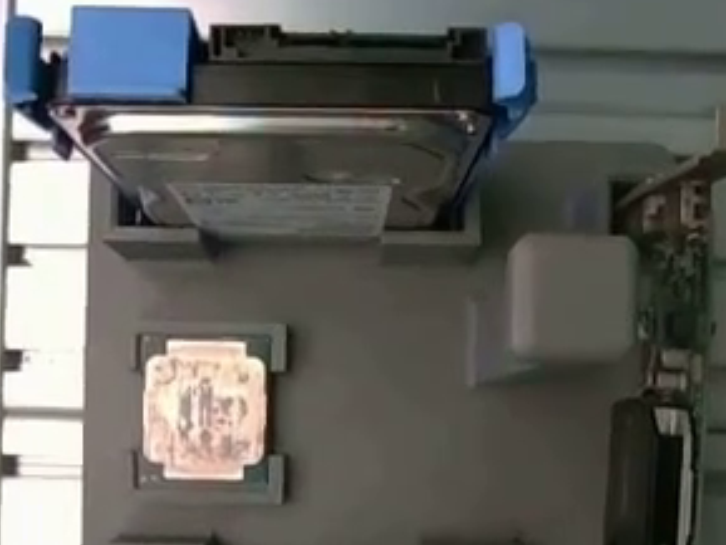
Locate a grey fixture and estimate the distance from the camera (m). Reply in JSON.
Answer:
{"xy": [370, 435], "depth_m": 0.358}

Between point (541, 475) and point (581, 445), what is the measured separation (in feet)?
0.060

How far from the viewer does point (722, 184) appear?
1.255 feet

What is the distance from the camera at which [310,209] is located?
11.94 inches

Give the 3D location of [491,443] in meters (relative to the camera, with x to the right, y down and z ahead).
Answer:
(0.047, 0.063, 0.358)

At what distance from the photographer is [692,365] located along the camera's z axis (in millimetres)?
290

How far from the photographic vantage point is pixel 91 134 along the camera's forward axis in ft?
0.766

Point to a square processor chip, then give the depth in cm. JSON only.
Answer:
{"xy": [207, 405], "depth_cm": 34.6}

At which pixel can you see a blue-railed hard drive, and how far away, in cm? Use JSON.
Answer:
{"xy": [270, 146], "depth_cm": 23.8}

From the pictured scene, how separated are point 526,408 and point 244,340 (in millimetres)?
105

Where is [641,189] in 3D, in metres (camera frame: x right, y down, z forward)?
(0.087, -0.025, 0.317)

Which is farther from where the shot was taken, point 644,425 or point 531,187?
point 531,187

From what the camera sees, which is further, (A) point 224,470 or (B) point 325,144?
(A) point 224,470

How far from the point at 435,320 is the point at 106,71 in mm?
178

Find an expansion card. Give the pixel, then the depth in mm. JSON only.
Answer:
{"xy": [659, 511], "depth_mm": 285}

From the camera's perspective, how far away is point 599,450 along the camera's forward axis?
0.358 metres

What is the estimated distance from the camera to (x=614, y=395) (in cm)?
36.1

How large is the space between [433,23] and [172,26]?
186 millimetres

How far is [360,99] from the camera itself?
8.86 inches

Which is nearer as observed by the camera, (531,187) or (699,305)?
(699,305)

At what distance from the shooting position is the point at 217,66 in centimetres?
22.5
